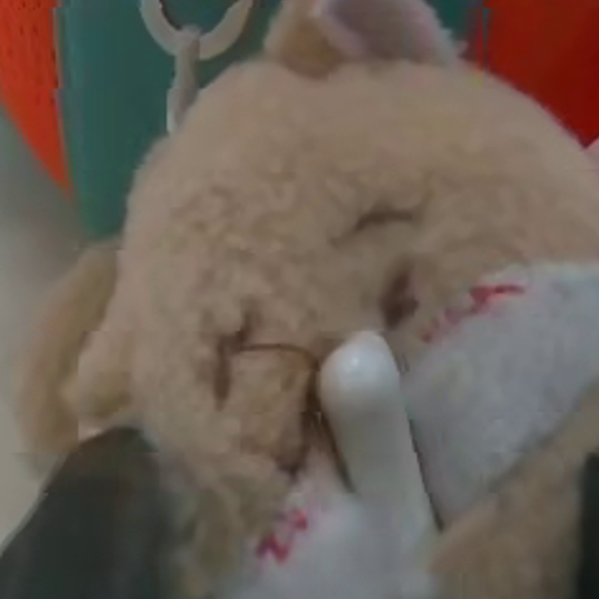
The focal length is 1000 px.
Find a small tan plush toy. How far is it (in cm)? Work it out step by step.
Pixel: (355, 183)
Edge pixels: (122, 243), (569, 590)
Size in pixels = √((569 − 122)² + (590 − 243)²) = 566 px
Actual size ≈ 5.4 cm
Distance = focal length × actual size ÷ size in pixels = 1000 × 5.4 ÷ 566 = 9.5 cm
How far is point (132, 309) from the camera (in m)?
0.097
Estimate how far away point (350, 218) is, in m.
0.093
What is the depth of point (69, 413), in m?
0.108
